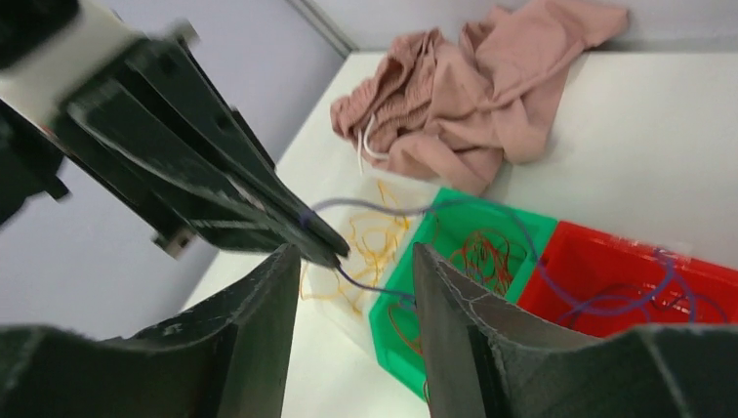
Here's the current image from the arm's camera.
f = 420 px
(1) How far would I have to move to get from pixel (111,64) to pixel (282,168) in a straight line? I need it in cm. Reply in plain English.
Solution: ~63.0 cm
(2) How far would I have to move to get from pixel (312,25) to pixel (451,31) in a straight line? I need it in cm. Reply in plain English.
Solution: ~31.7 cm
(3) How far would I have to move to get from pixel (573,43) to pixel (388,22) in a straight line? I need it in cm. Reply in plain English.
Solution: ~34.0 cm
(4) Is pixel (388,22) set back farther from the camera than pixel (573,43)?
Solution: yes
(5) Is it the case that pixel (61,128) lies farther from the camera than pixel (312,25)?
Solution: no
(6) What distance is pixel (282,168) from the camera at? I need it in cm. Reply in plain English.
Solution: Maybe 80.0 cm.
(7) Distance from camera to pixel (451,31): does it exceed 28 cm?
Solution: yes
